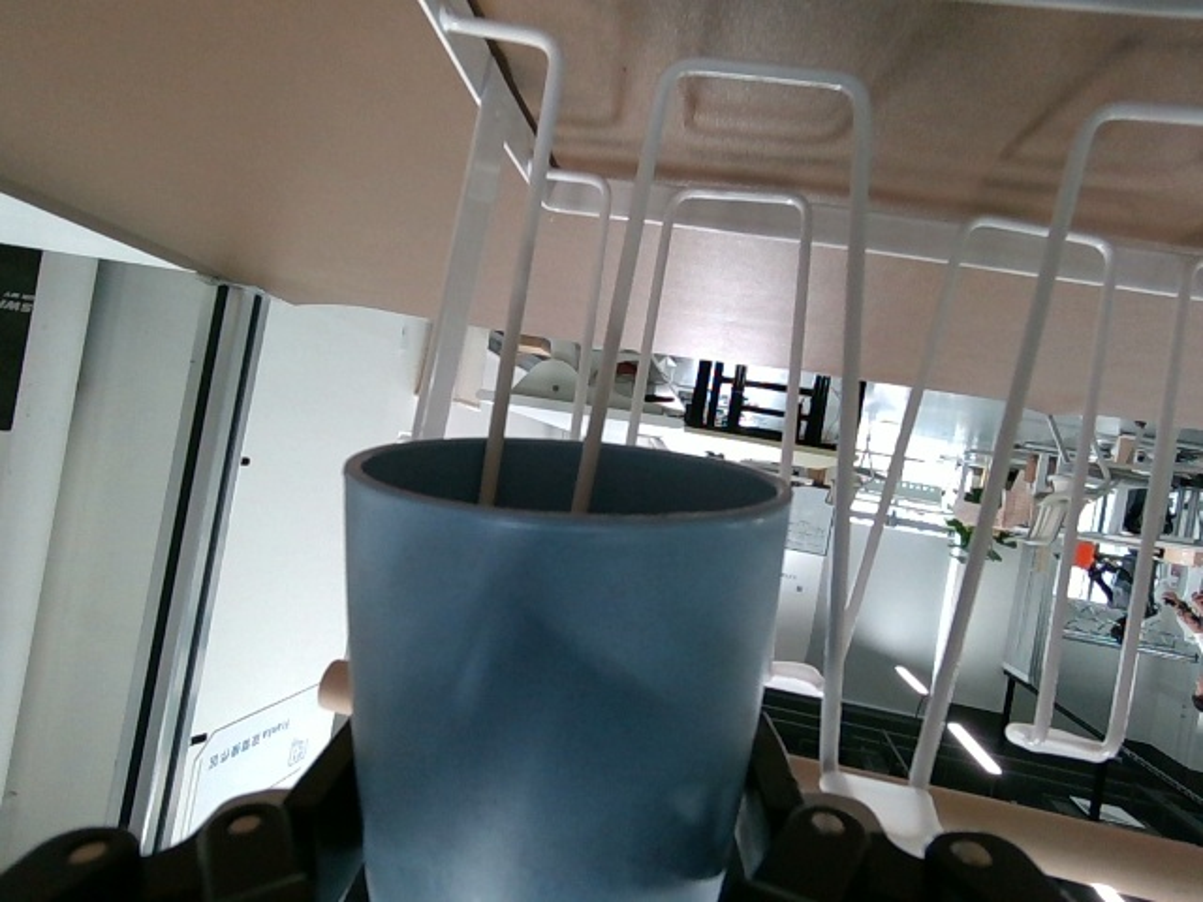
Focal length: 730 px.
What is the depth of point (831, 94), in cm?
17.2
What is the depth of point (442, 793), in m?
0.101
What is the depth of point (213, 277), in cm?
58.4
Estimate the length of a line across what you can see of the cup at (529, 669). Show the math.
True span ~ 6.2 cm
Edges: (352, 669), (764, 669)
Apparent span = 764 - 352 = 412 px
